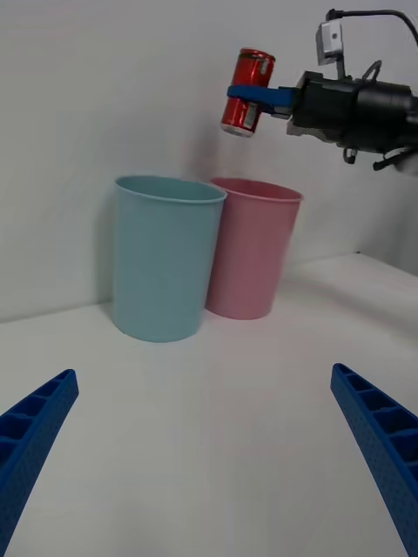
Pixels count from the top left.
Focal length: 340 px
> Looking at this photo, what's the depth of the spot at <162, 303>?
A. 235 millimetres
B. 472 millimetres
B
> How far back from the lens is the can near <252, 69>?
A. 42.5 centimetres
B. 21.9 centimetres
A
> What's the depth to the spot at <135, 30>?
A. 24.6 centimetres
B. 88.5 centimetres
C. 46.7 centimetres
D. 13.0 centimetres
C
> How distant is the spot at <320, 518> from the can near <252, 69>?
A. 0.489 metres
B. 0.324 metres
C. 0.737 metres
A
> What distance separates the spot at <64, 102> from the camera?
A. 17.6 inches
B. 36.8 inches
A
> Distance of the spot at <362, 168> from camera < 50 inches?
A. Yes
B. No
A
